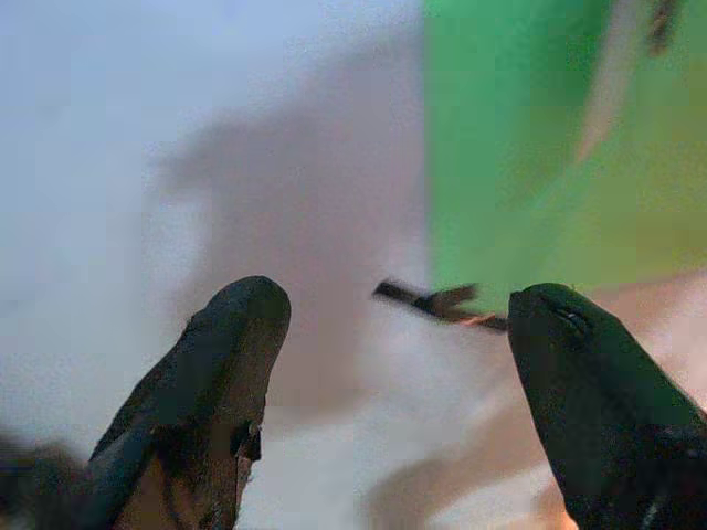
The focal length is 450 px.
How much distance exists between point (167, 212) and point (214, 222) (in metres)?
0.024

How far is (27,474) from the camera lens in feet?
1.050

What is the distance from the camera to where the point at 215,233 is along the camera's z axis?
0.812ft

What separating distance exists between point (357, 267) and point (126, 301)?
14.1 cm

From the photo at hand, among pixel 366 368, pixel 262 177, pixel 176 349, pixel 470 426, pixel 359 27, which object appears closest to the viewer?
pixel 176 349

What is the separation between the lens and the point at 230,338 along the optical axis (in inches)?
2.85

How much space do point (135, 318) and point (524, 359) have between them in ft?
0.839

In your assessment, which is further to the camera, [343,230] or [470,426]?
[470,426]

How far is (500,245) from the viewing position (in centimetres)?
28.4

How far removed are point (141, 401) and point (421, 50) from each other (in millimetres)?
185

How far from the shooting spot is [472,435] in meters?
0.463

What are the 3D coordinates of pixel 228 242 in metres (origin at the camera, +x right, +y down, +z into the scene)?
(-0.073, -0.012, 0.253)

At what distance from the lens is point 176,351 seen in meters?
0.071

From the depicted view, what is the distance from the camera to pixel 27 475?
0.319 meters

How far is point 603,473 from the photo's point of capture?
0.212 feet

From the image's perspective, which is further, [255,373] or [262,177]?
[262,177]

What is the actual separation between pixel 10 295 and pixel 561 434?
0.293 meters

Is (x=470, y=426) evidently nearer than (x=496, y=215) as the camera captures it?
No

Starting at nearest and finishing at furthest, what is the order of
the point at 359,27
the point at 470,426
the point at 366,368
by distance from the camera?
the point at 359,27
the point at 366,368
the point at 470,426

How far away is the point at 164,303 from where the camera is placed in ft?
0.904

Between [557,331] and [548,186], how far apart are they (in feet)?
0.658

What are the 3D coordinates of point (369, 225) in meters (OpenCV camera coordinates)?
(0.007, -0.022, 0.261)

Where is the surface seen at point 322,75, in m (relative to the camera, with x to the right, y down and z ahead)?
(-0.016, -0.083, 0.199)
